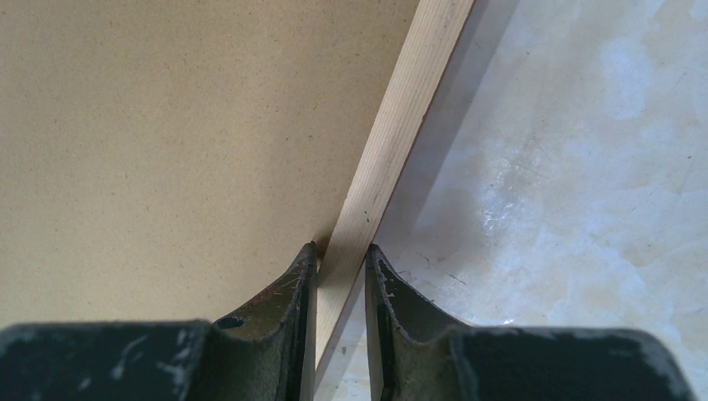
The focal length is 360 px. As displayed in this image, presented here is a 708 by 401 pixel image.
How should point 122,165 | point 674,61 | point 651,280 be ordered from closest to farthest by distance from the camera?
point 674,61, point 651,280, point 122,165

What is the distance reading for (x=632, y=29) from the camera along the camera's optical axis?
112 millimetres

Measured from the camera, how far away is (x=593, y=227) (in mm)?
132

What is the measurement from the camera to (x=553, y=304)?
0.472ft

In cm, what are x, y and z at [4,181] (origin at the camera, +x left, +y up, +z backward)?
(18.0, 1.1, -18.4)

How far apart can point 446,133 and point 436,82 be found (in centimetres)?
1.9

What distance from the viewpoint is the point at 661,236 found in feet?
0.417

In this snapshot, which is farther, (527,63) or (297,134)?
(297,134)

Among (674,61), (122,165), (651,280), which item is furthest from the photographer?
(122,165)

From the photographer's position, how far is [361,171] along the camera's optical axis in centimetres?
13.6

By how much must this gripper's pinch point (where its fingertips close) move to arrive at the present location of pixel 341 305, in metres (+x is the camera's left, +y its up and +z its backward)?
(0.001, -0.023, -0.003)

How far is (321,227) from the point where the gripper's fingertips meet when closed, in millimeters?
16

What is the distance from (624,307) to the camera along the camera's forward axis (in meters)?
0.138

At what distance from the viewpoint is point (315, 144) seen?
0.144 meters

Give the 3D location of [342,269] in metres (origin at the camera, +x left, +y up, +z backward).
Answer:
(0.005, -0.027, -0.147)

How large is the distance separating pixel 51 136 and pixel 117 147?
0.121 feet

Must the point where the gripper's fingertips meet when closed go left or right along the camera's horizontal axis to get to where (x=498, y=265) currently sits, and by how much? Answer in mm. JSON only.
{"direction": "right", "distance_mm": 62}

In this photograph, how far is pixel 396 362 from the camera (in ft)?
0.227

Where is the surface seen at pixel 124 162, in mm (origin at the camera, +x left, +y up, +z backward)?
(105, 18, -163)

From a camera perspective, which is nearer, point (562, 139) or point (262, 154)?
point (562, 139)

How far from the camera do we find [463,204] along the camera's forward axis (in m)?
0.141

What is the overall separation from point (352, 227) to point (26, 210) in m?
0.178

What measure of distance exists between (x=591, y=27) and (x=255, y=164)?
12.9cm

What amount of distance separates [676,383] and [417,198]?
115mm

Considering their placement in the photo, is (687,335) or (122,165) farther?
(122,165)

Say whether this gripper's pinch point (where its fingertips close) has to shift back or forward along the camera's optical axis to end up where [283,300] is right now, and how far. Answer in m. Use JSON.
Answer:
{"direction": "back", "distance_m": 0.061}

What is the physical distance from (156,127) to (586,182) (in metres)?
0.172
